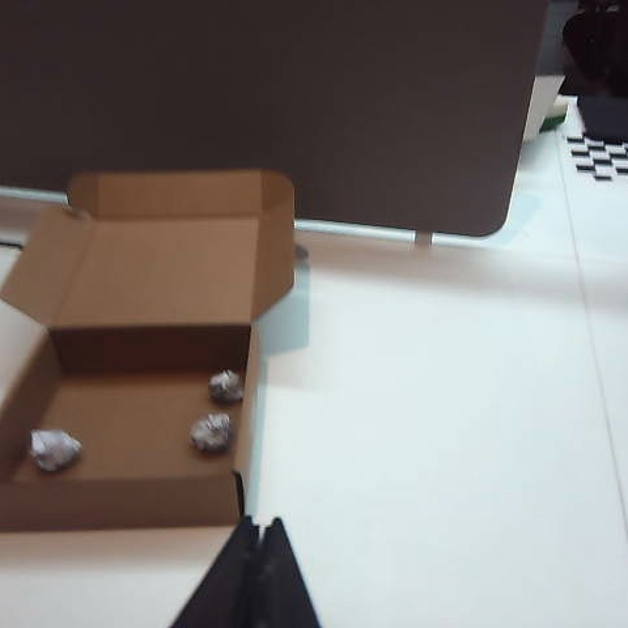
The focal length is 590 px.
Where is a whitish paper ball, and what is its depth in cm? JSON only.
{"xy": [55, 450], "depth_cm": 49.5}
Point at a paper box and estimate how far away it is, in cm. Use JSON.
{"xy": [148, 280], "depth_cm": 62.8}
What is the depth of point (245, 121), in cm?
76.4
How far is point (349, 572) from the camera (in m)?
0.43
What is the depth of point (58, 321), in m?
0.59
